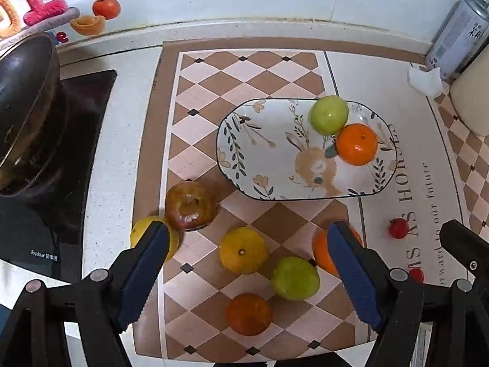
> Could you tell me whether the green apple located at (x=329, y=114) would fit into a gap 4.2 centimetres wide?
no
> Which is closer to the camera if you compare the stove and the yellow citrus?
yellow citrus
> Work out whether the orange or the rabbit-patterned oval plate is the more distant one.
rabbit-patterned oval plate
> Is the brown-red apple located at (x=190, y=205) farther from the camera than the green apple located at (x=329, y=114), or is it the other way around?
green apple
